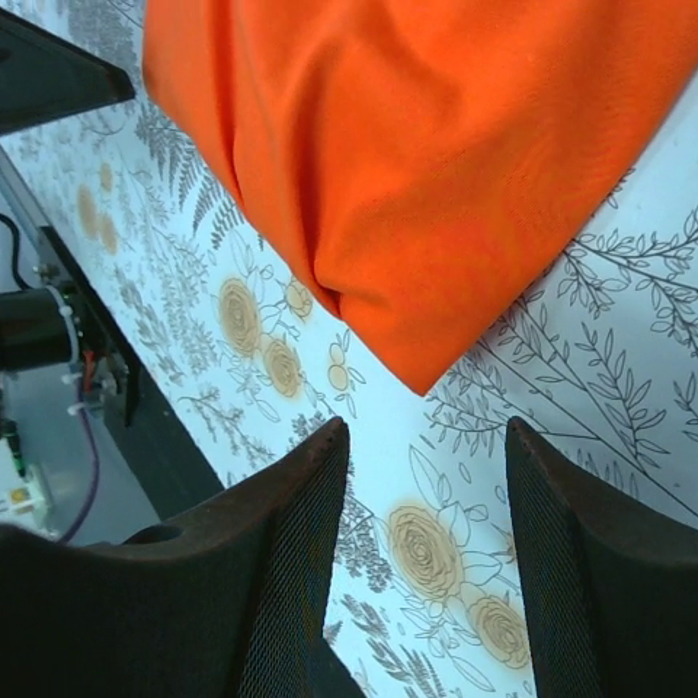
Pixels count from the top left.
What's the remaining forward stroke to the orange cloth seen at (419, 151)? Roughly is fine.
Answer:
Around 5 centimetres forward.
